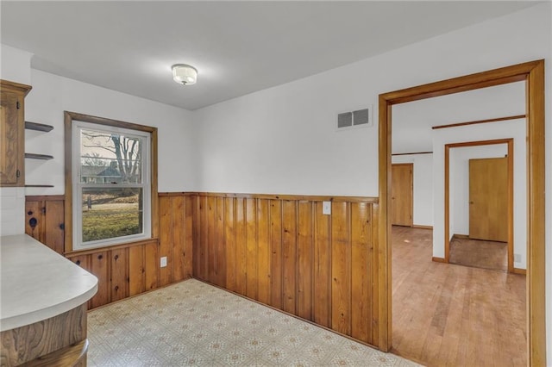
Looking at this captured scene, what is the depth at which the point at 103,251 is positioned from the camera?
286 cm

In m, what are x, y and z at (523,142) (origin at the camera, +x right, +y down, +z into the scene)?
(3.82, -0.63, 3.96)

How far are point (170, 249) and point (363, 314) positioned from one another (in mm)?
2512

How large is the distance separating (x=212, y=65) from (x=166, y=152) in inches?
62.3

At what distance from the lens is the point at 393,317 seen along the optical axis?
104 inches

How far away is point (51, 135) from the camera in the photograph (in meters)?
2.49

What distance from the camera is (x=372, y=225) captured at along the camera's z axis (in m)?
2.16

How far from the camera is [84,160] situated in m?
2.78

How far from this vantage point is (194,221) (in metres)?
3.68

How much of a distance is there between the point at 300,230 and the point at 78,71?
103 inches

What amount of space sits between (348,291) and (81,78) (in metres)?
3.32

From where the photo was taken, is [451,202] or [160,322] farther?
[451,202]

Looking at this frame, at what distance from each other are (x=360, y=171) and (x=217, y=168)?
191 cm

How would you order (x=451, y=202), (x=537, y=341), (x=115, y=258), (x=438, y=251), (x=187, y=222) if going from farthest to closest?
(x=451, y=202) → (x=438, y=251) → (x=187, y=222) → (x=115, y=258) → (x=537, y=341)

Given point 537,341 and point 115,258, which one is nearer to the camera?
point 537,341

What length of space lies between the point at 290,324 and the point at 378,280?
969 millimetres

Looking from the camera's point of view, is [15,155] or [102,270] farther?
[102,270]

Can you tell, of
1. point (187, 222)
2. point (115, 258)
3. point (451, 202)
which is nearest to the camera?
point (115, 258)

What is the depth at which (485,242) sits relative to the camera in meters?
5.84

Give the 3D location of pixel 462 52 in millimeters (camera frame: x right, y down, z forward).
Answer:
(1291, -910, 1779)

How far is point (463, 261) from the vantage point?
14.8 ft

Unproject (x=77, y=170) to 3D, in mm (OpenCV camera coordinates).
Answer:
(-2089, -140, 2703)

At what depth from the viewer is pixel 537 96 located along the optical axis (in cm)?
154
